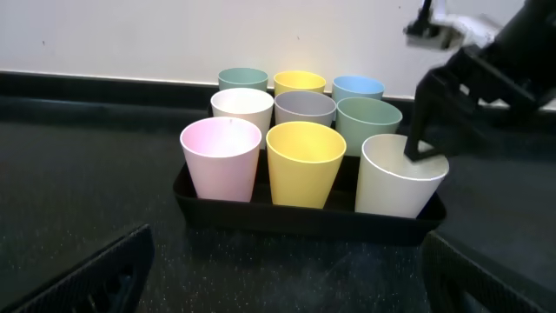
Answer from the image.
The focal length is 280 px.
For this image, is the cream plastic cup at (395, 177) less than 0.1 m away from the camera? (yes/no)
No.
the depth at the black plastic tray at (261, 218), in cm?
Estimated at 27.1 cm.
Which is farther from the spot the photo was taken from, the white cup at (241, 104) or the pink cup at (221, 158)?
The white cup.
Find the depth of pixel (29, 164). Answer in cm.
About 36.8 cm.
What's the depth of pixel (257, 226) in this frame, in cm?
Looks like 27.9 cm.
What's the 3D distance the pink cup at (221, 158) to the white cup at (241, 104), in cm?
It's about 14.3 cm.
